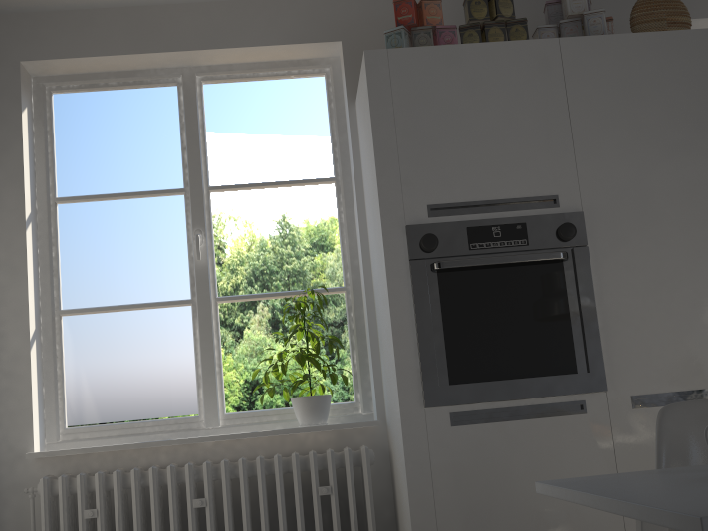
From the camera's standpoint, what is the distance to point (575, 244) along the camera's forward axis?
9.76ft

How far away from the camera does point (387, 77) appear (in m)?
3.06

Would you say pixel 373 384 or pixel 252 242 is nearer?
pixel 373 384

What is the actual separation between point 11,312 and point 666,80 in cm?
255

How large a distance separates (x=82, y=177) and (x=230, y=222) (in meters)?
8.54

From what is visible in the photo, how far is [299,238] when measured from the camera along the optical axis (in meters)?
12.5

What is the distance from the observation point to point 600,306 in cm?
295

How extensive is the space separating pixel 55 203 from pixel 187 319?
0.72m

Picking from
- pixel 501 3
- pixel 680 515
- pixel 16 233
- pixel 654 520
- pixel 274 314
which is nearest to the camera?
pixel 680 515

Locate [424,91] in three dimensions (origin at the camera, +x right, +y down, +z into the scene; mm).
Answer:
(244, -600, 3061)

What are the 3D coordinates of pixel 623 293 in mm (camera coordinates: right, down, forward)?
(908, 94, 2967)

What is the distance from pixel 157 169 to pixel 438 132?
4.19ft

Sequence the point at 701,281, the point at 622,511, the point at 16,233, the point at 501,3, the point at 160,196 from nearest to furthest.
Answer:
the point at 622,511 < the point at 701,281 < the point at 501,3 < the point at 16,233 < the point at 160,196

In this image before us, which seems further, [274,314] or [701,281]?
[274,314]

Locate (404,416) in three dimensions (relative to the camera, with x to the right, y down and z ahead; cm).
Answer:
(16, 49, 285)

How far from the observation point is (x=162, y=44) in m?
3.58

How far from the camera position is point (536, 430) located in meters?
2.86

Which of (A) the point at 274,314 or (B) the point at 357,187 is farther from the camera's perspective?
(A) the point at 274,314

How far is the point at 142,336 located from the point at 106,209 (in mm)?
548

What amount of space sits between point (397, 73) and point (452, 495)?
143cm

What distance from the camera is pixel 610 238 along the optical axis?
300cm

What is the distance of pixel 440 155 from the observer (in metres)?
3.02

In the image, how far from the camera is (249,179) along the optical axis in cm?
1243
